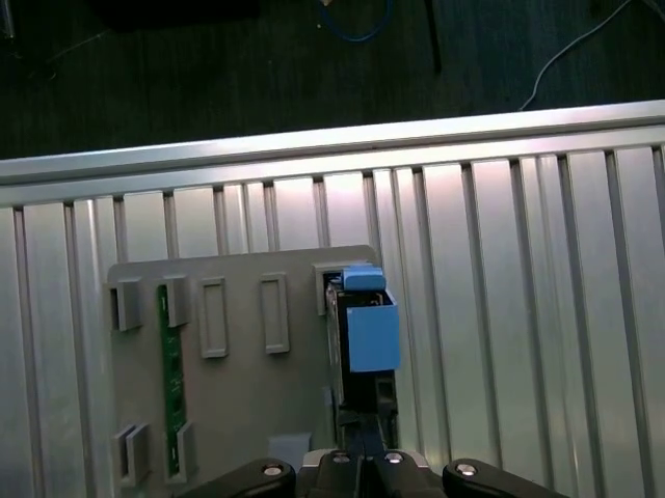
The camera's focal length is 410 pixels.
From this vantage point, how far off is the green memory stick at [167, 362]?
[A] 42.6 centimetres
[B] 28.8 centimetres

B

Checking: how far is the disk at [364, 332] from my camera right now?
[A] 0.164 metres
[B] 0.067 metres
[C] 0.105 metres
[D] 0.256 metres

A

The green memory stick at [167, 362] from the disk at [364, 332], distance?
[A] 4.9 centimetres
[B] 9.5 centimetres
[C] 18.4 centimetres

C

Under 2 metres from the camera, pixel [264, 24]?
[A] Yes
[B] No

A

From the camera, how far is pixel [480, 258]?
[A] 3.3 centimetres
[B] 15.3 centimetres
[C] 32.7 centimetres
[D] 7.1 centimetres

C

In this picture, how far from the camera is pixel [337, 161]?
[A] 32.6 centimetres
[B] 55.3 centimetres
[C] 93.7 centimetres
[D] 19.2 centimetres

A

